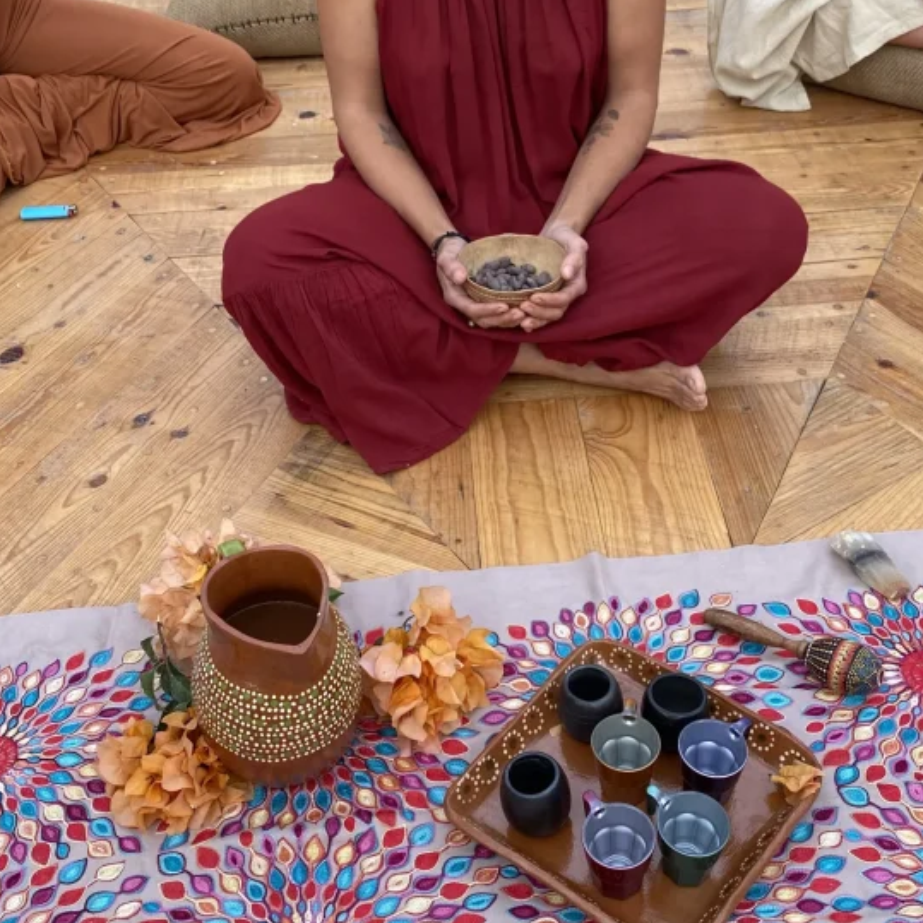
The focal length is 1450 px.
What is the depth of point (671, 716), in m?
1.62
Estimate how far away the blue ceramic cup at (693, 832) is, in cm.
150.7
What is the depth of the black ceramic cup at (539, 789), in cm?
153.8
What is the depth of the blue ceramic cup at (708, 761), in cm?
156.2
